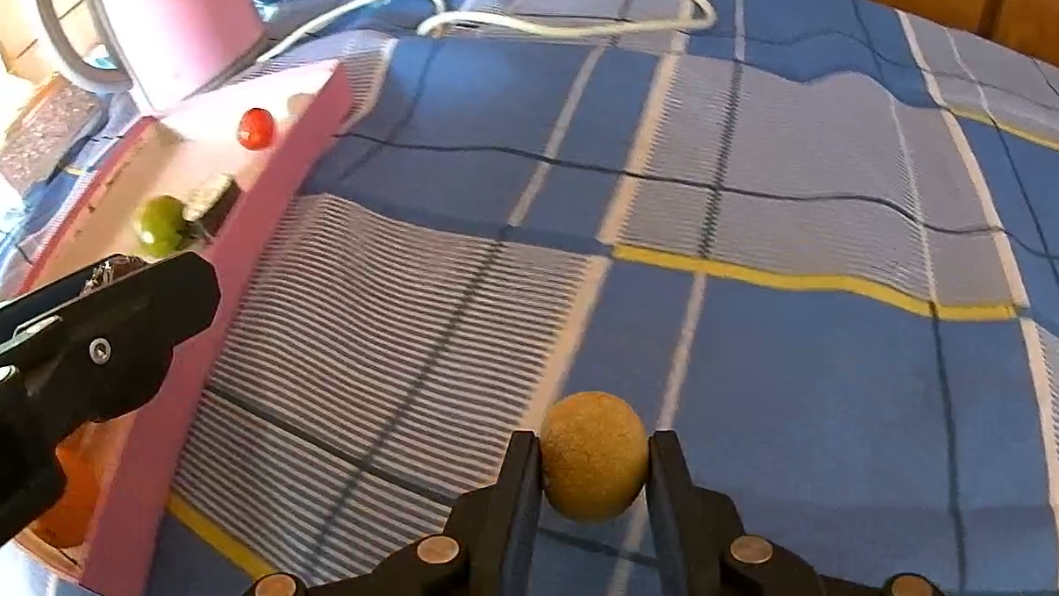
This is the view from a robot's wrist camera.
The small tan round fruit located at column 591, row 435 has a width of 23 mm.
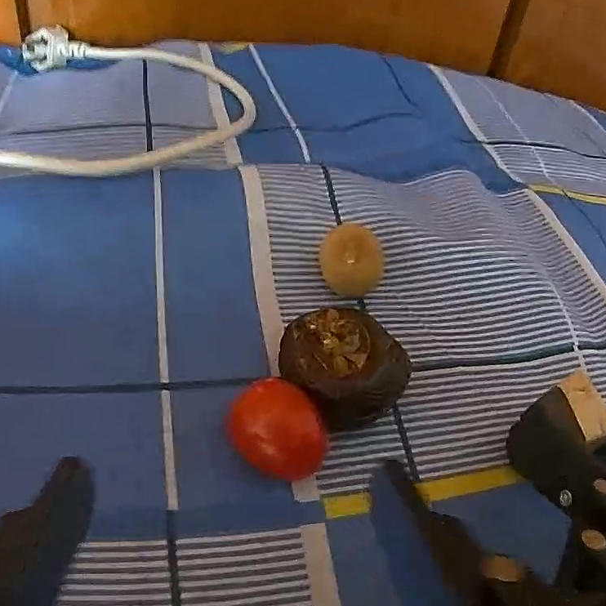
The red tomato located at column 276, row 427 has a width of 31 mm.
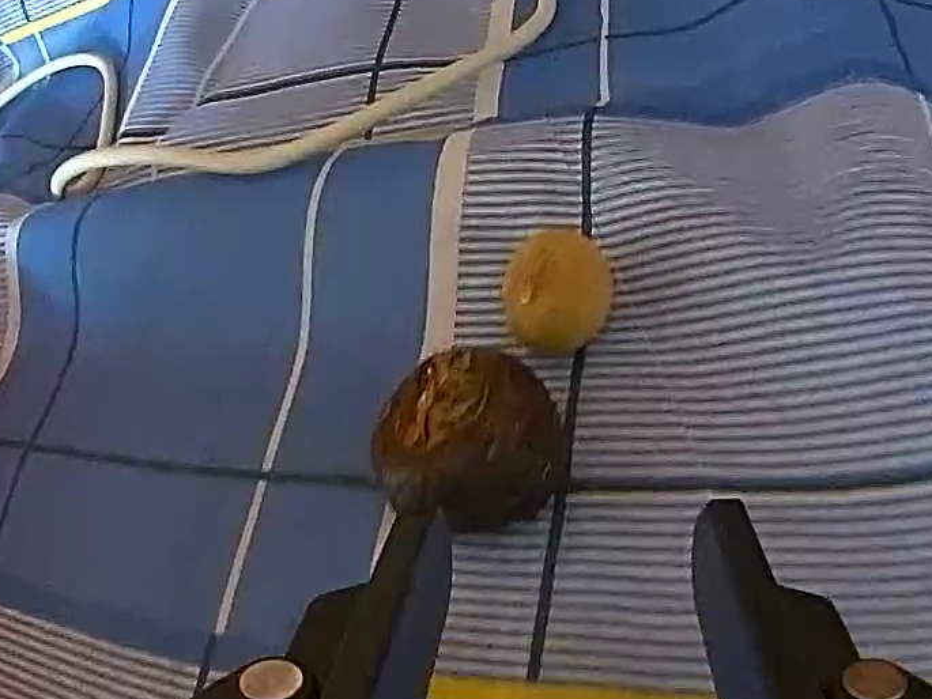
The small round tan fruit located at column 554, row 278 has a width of 25 mm.
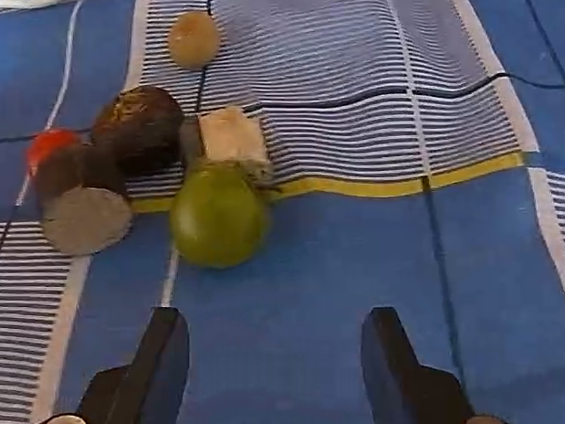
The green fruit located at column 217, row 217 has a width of 32 mm.
